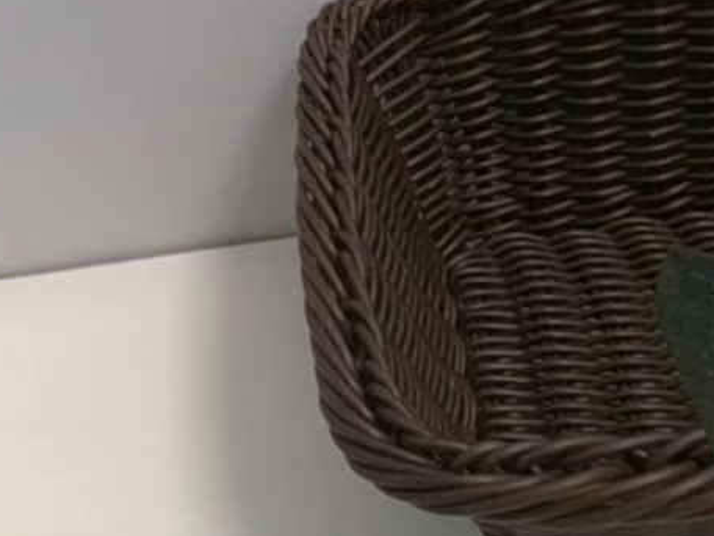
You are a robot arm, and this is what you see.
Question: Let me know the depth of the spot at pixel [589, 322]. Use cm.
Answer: 35.0 centimetres

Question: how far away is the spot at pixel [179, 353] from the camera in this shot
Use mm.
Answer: 387 millimetres

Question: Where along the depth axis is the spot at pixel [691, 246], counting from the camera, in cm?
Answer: 36.9 centimetres

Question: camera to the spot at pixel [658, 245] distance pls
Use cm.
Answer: 36.8 centimetres

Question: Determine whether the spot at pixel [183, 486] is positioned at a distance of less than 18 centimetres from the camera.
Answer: No

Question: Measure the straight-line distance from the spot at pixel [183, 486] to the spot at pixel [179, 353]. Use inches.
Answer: 2.4 inches

